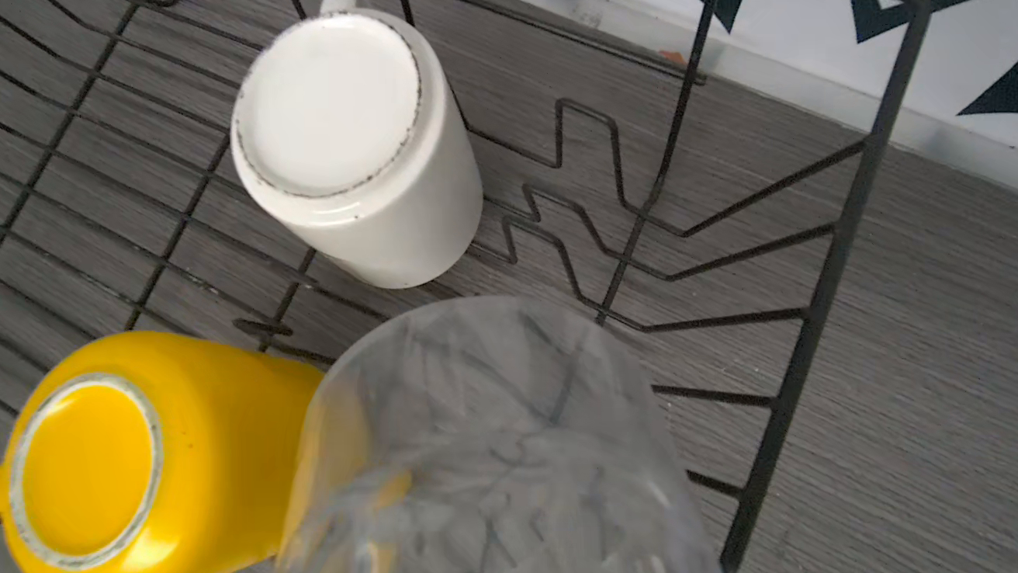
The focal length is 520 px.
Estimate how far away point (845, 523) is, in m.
0.232
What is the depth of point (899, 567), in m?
0.226
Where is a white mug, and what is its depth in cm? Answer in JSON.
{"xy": [354, 160], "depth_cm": 17.3}
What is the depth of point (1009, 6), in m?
0.229
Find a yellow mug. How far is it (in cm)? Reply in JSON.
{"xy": [136, 493], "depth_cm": 14.4}
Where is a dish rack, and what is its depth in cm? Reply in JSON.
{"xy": [524, 221], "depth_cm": 27.2}
